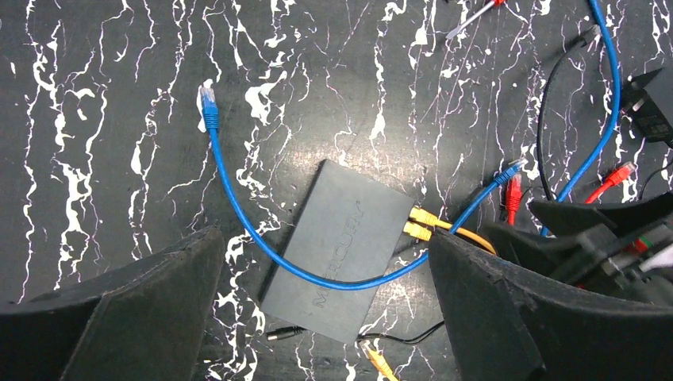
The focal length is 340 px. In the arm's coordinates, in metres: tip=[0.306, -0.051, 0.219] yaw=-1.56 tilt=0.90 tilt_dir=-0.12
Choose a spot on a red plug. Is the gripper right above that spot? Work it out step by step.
Red plug: pixel (620, 175)
Where the gripper would land: (293, 214)
Offset right in the picture ≈ 0.377 m
Offset up in the picture ≈ 0.044 m
Picture right, in the arm's axes = (cos(yaw), sin(yaw)) = (cos(-1.56), sin(-1.56)) = (0.011, -1.000)
Picture up, in the arm's axes = (-sin(yaw), cos(yaw)) = (1.000, 0.011)
Move = offset right * picture right + offset up * picture up = 0.377 * (0.011, -1.000) + 0.044 * (1.000, 0.011) = (0.048, -0.377) m
Target = tip + move = (0.306, -0.051) + (0.048, -0.377) = (0.354, -0.428) m
Length of the move = sqrt(0.048^2 + (-0.377)^2) = 0.380 m
Lined up (within 0.02 m)? 0.380 >= 0.02, so no
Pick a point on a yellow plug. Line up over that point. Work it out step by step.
Yellow plug: pixel (414, 229)
Where the gripper would land: (293, 214)
Offset right in the picture ≈ 0.122 m
Offset up in the picture ≈ -0.016 m
Picture right, in the arm's axes = (cos(yaw), sin(yaw)) = (cos(-1.56), sin(-1.56)) = (0.011, -1.000)
Picture up, in the arm's axes = (-sin(yaw), cos(yaw)) = (1.000, 0.011)
Move = offset right * picture right + offset up * picture up = 0.122 * (0.011, -1.000) + (-0.016) * (1.000, 0.011) = (-0.015, -0.122) m
Target = tip + move = (0.306, -0.051) + (-0.015, -0.122) = (0.291, -0.173) m
Length of the move = sqrt((-0.015)^2 + (-0.122)^2) = 0.123 m
Already lined up (within 0.02 m)? 0.123 >= 0.02, so no
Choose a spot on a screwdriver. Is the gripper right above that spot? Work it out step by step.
Screwdriver: pixel (459, 28)
Where the gripper would land: (293, 214)
Offset right in the picture ≈ 0.173 m
Offset up in the picture ≈ 0.197 m
Picture right, in the arm's axes = (cos(yaw), sin(yaw)) = (cos(-1.56), sin(-1.56)) = (0.011, -1.000)
Picture up, in the arm's axes = (-sin(yaw), cos(yaw)) = (1.000, 0.011)
Move = offset right * picture right + offset up * picture up = 0.173 * (0.011, -1.000) + 0.197 * (1.000, 0.011) = (0.199, -0.171) m
Target = tip + move = (0.306, -0.051) + (0.199, -0.171) = (0.505, -0.222) m
Length of the move = sqrt(0.199^2 + (-0.171)^2) = 0.262 m
Lined up (within 0.02 m)? 0.262 >= 0.02, so no
